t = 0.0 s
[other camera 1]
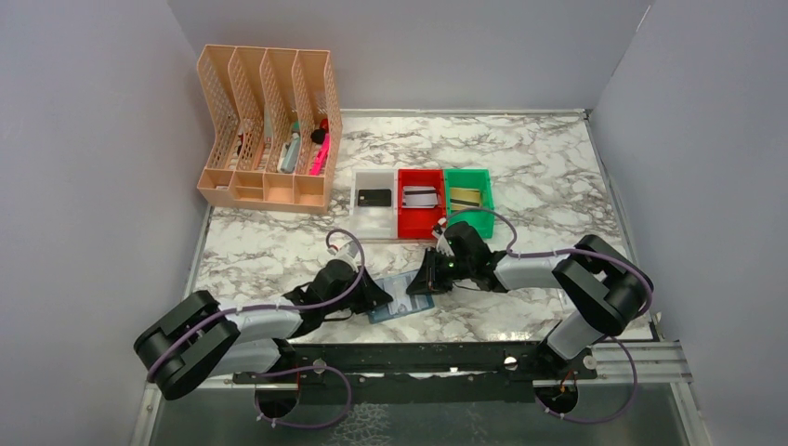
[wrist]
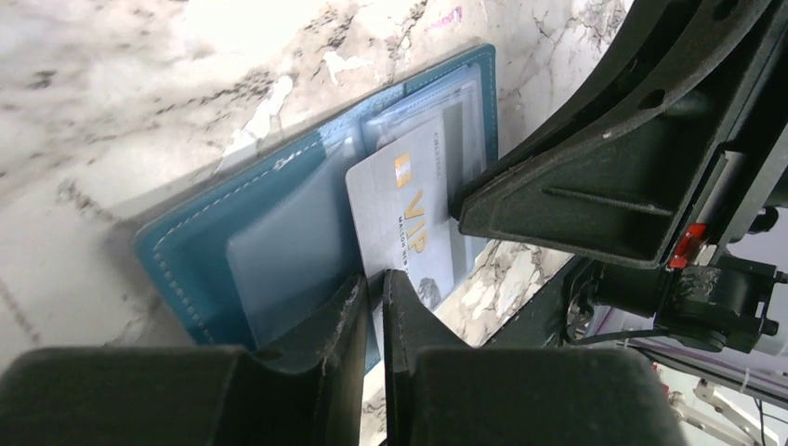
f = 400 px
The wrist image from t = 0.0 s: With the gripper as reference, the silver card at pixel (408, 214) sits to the right.
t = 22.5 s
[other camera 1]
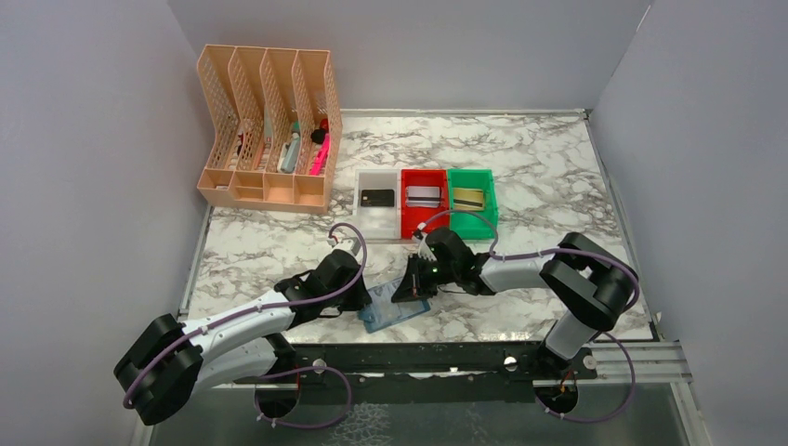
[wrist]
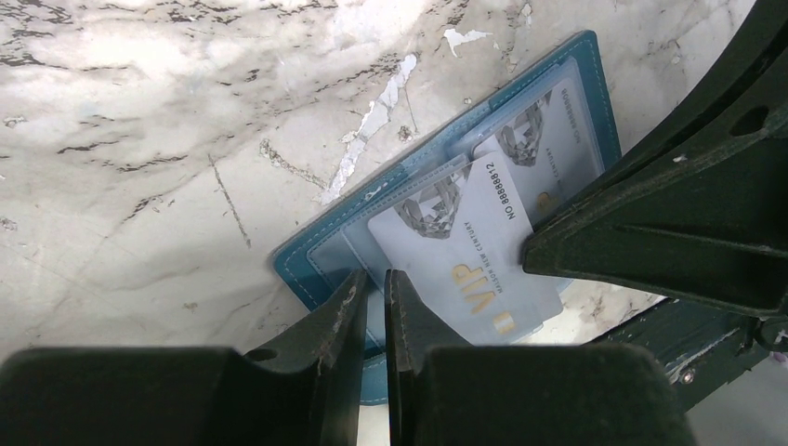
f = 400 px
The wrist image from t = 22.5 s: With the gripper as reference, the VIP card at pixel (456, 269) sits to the right.
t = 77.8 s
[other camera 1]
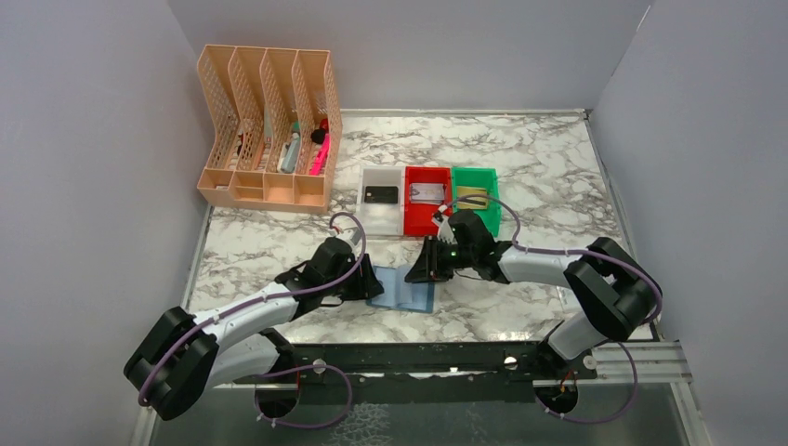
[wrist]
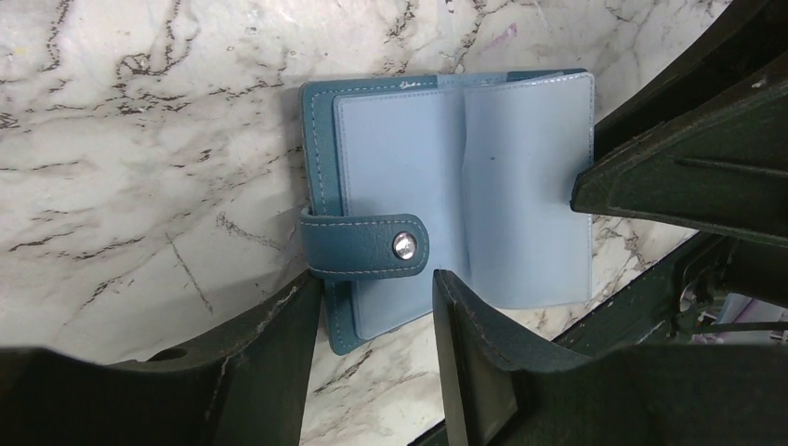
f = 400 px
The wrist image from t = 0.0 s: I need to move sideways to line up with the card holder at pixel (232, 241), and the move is 3.8 centimetres to the left.
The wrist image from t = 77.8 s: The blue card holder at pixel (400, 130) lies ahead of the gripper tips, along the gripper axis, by 4.1 centimetres.
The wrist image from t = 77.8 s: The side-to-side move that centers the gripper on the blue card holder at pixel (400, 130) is 0.8 centimetres to the right.
